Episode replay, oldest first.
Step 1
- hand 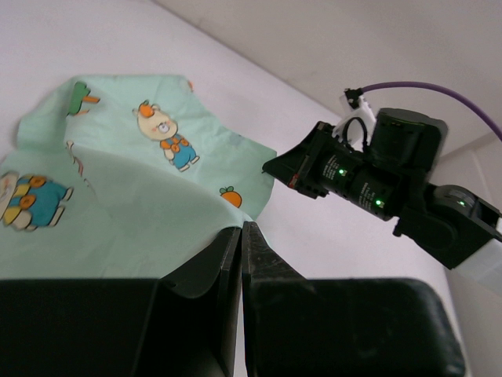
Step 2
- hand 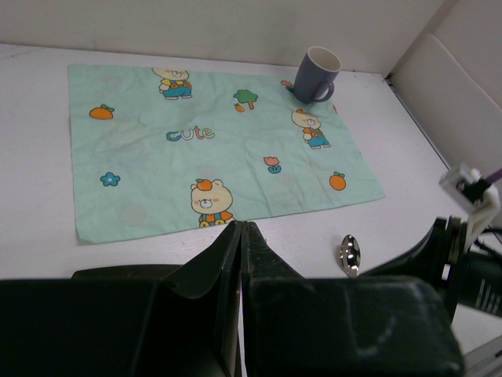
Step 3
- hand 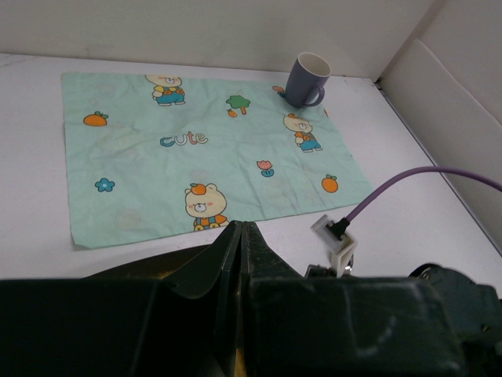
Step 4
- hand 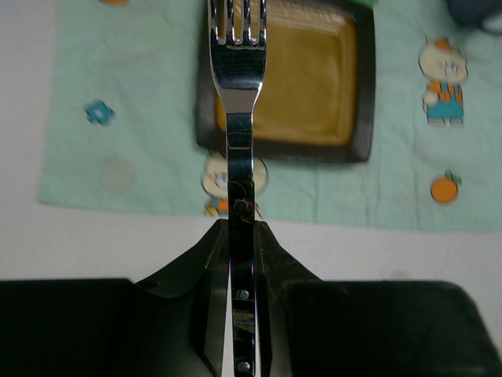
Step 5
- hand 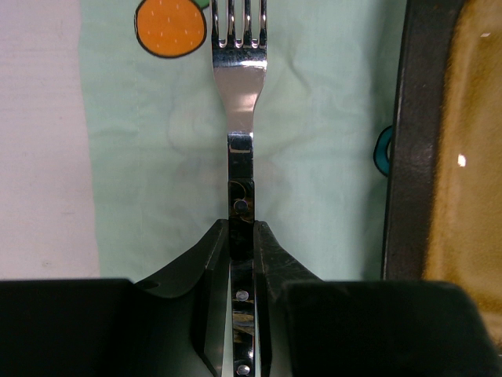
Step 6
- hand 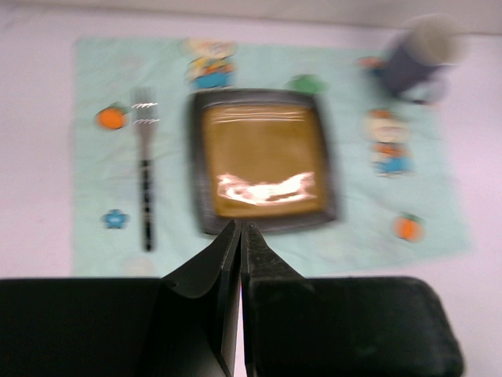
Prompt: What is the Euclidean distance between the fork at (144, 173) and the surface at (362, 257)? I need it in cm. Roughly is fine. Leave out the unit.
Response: 33

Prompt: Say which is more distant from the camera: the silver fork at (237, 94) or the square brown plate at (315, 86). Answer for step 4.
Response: square brown plate

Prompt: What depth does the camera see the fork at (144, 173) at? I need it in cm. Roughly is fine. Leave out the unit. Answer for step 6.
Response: 40

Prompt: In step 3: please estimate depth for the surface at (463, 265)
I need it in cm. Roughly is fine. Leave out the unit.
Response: 62

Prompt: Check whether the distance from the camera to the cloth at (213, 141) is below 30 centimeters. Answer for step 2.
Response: No

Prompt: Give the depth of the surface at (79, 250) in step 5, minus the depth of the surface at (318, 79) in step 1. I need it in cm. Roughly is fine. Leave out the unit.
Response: -54

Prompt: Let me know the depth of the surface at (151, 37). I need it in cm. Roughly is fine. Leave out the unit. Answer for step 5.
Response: 15

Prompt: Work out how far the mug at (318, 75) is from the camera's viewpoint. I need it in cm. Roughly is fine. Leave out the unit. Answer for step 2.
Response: 64

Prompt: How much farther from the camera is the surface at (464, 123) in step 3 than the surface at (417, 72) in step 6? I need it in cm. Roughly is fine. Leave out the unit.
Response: 32

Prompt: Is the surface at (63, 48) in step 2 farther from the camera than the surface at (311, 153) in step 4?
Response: Yes

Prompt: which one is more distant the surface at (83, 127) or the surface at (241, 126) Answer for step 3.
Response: surface at (241, 126)

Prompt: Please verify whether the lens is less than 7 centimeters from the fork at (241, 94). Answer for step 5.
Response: No

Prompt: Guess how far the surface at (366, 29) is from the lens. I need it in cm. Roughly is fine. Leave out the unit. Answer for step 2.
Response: 76

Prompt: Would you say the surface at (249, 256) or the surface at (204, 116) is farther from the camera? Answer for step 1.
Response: surface at (204, 116)

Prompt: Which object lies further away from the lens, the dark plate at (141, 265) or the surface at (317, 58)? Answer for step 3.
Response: surface at (317, 58)

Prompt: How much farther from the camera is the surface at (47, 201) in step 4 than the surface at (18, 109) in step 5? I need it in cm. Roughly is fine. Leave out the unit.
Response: 14

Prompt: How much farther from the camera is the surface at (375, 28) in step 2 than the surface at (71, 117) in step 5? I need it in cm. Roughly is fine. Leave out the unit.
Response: 60

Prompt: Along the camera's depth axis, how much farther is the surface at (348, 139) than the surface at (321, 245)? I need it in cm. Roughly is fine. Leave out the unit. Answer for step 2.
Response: 17

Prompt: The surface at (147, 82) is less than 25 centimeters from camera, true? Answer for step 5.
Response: Yes

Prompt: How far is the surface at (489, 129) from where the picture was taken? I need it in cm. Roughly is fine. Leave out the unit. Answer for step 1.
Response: 83

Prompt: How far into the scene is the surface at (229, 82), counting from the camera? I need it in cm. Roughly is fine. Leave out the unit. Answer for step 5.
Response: 14

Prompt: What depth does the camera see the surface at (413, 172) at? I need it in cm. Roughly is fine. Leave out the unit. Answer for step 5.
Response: 12

